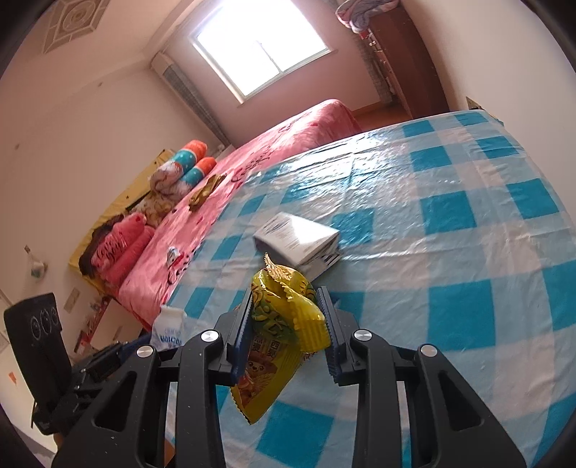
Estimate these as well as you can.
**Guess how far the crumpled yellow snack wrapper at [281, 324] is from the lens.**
9.8 cm

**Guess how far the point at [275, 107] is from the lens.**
250.9 cm

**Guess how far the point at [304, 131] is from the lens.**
104.4 cm

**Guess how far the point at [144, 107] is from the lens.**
218.7 cm

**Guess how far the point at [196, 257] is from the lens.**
42.2 cm

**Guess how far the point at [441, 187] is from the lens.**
20.8 cm

